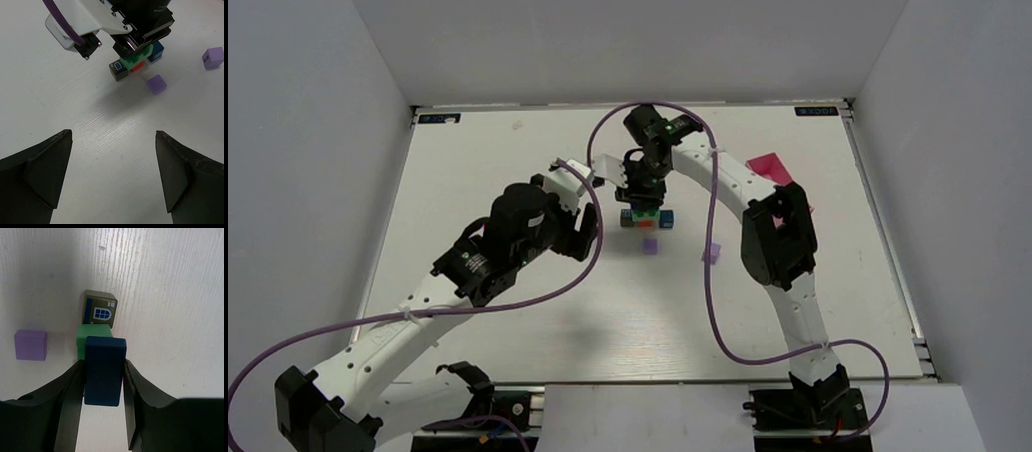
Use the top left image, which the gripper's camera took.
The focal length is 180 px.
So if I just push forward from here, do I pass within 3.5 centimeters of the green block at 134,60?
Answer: no
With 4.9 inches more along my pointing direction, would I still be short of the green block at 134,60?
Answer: yes
